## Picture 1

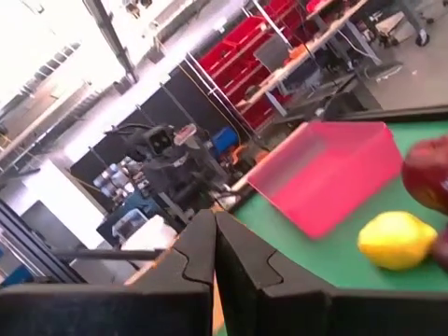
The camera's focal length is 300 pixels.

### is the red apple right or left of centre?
Right

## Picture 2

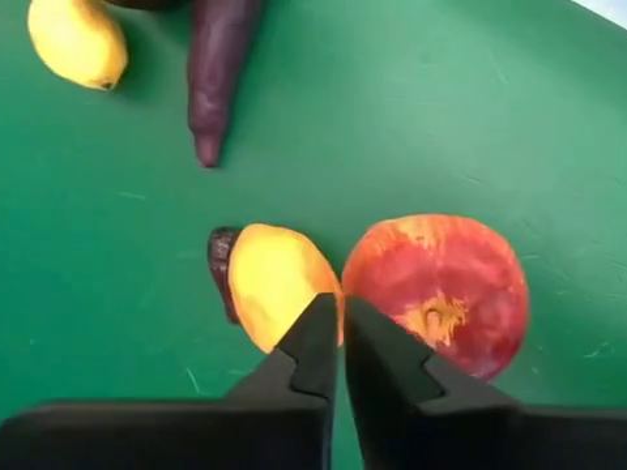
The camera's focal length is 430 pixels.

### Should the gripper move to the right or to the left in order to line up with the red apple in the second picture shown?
Right

